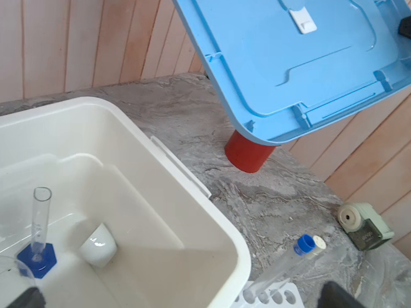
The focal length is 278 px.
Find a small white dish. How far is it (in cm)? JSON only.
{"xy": [98, 248], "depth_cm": 34.2}
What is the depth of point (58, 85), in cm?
55.1
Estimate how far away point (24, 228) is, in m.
0.340
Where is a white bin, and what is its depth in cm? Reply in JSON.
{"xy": [221, 228], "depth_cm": 25.1}
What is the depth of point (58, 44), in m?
0.501
